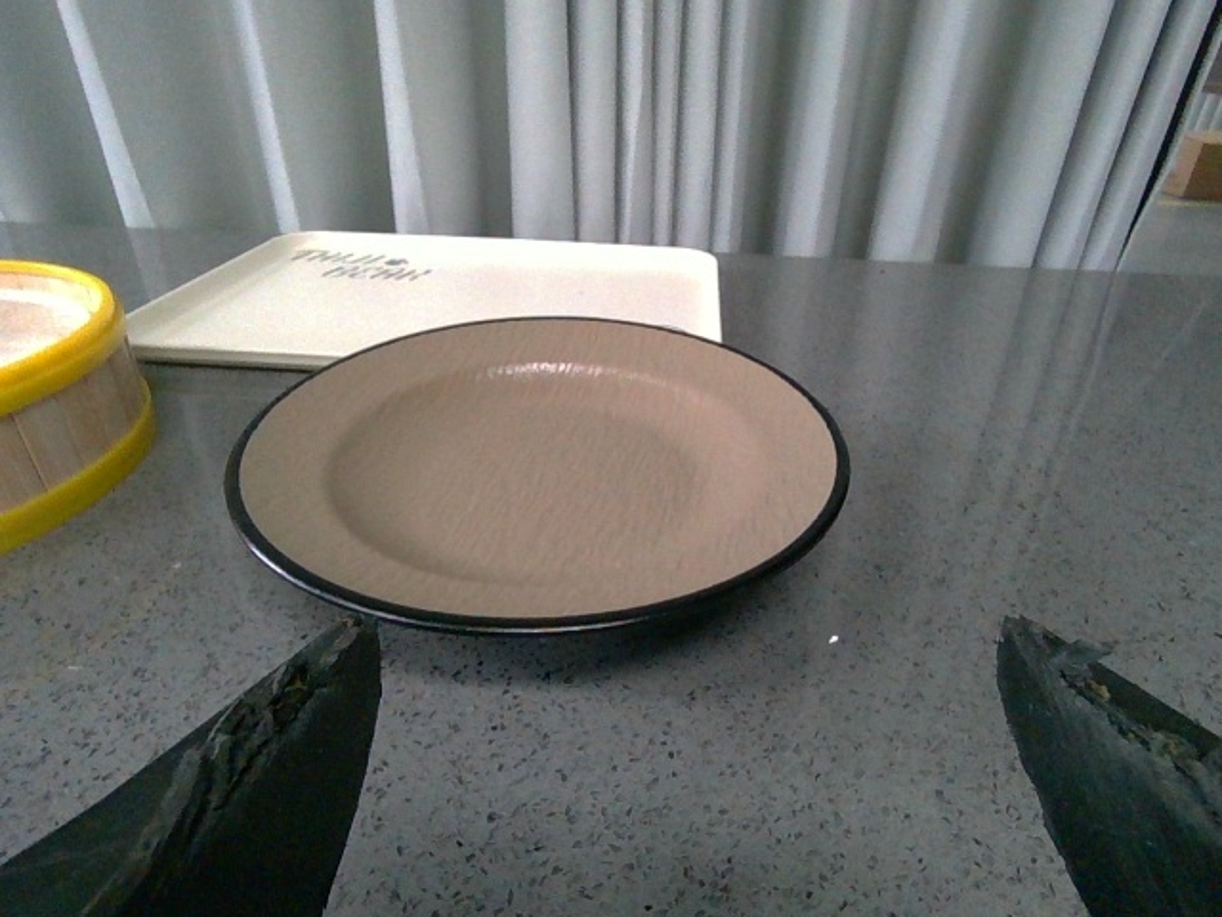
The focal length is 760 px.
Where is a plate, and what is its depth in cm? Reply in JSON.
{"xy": [510, 476], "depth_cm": 30.9}
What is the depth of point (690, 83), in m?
0.619
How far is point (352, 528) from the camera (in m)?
0.254
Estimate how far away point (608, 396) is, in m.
0.361
